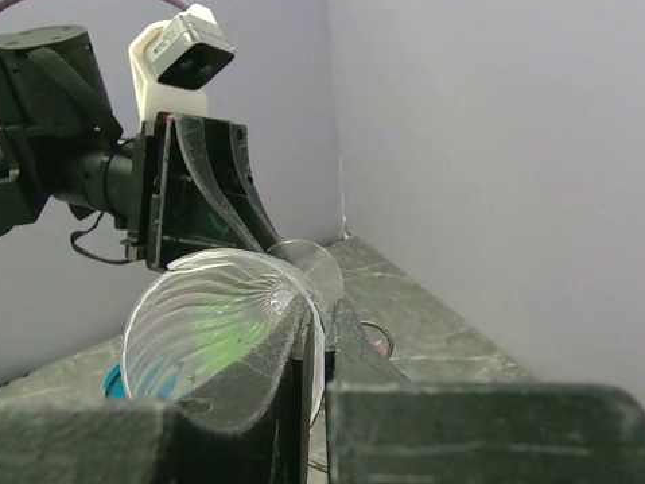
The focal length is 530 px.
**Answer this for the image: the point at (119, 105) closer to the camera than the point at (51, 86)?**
Nope.

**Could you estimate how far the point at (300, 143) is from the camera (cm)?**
100.3 centimetres.

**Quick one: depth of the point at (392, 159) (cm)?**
91.8 centimetres.

